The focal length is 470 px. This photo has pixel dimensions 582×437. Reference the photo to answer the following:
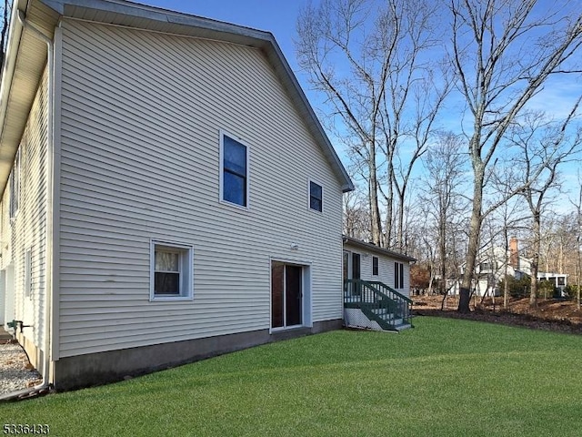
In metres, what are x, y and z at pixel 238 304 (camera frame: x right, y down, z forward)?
(-1.08, 1.78, 9.70)

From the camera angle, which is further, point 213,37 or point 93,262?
point 213,37

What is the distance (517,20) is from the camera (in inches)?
872

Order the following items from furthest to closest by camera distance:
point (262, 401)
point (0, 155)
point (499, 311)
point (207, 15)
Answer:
point (499, 311) > point (0, 155) > point (207, 15) > point (262, 401)

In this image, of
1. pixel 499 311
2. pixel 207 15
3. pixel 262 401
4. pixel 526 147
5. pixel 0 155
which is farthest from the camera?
pixel 526 147

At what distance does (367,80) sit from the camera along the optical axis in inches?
1160

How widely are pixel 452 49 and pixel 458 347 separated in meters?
19.0

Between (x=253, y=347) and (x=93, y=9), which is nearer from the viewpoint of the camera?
(x=93, y=9)

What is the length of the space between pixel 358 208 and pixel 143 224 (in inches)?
1367

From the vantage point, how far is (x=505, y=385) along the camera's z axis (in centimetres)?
675

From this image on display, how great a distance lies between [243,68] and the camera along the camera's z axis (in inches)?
412

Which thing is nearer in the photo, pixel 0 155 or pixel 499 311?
pixel 0 155

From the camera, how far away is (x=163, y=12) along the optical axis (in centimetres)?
771

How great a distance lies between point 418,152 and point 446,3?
1098cm

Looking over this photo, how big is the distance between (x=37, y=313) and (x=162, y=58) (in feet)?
15.2

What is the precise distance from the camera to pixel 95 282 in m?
6.54

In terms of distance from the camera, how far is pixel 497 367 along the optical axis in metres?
8.16

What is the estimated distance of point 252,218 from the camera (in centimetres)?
1035

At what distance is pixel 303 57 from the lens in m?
28.9

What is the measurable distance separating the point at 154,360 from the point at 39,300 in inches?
75.9

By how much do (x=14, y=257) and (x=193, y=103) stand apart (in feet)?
19.7

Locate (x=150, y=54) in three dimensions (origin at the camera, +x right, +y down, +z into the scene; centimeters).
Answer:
(-238, -278, 793)

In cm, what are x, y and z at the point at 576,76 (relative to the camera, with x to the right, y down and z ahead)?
(1327, -658, 2183)
